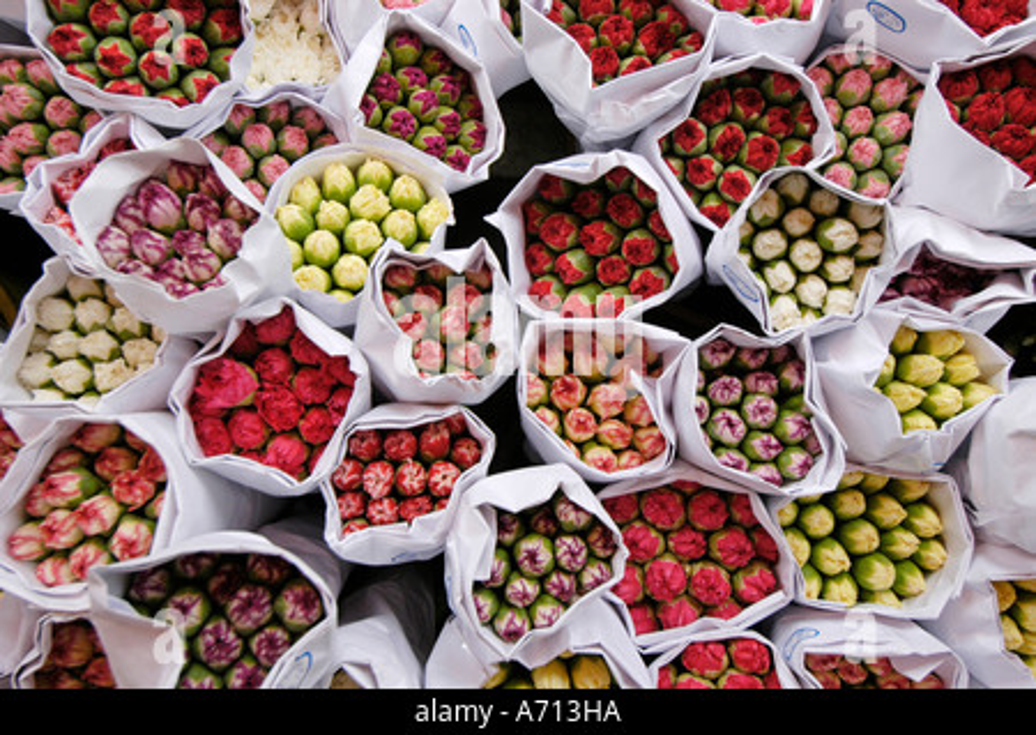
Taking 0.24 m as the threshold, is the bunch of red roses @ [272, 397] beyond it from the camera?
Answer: yes
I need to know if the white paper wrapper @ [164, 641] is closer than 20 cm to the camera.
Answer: no
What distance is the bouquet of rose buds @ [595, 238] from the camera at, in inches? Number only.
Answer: 24.5
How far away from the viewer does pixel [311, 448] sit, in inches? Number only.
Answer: 22.3
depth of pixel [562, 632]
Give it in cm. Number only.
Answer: 55.2
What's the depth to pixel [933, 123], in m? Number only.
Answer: 0.601
